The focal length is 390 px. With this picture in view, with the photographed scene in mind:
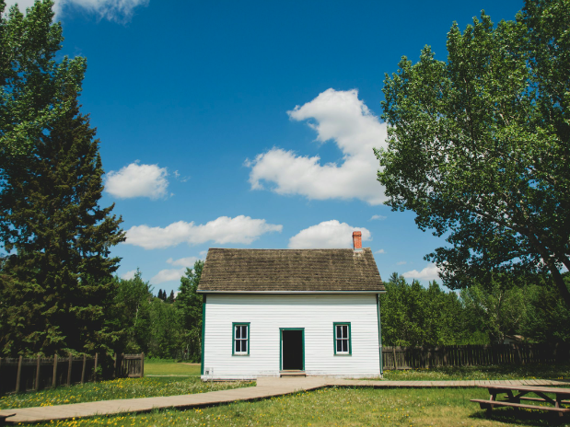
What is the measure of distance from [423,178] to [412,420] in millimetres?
17361

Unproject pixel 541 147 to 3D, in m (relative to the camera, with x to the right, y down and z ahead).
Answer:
(11.92, -3.05, 18.45)

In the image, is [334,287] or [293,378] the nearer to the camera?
[293,378]

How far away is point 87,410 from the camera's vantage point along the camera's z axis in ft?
30.1

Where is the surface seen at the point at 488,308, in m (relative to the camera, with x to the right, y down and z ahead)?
(31.69, 14.85, 61.85)

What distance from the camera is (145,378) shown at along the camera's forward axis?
2237 centimetres

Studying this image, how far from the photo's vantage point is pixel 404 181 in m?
25.0

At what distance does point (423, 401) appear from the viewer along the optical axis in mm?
11521

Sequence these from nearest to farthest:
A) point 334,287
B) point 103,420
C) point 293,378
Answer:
point 103,420, point 293,378, point 334,287

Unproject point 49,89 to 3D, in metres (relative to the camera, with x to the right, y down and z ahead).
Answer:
(-15.39, -8.08, 25.55)

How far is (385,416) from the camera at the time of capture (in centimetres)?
956

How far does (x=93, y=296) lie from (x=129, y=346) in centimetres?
2416

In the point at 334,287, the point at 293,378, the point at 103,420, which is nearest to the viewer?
the point at 103,420

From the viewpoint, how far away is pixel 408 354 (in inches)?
996

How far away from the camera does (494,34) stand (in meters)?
21.7

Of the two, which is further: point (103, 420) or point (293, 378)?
point (293, 378)

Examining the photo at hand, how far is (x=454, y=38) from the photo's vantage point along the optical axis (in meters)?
21.6

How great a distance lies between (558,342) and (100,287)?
30.0m

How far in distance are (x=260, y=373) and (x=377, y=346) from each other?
21.4 ft

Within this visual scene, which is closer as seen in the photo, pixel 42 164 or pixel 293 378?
pixel 293 378

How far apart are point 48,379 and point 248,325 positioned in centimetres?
946

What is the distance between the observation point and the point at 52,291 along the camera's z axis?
22.8 m

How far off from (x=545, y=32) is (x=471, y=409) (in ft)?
64.8
